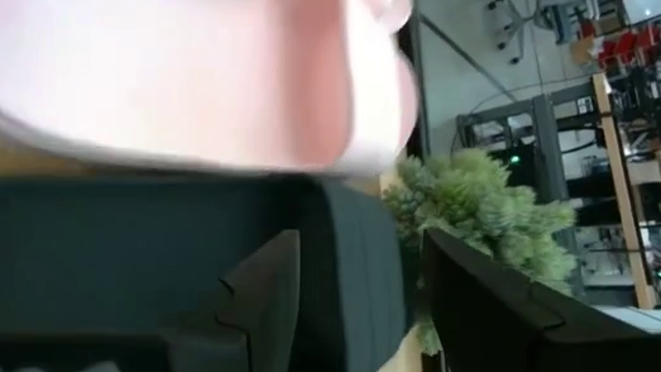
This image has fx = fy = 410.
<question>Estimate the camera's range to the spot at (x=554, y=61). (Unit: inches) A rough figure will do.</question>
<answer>197 in.</answer>
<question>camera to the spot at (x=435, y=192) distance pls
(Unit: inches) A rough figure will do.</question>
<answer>Its depth is about 11 in.</answer>
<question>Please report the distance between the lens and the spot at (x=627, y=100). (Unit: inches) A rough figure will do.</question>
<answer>The depth is 96 in.</answer>
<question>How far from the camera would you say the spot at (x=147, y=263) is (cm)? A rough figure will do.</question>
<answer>I'd estimate 14 cm.</answer>
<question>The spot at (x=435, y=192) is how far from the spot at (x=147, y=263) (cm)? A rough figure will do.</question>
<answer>approx 19 cm</answer>
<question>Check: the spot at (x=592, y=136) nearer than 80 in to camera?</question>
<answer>No.</answer>
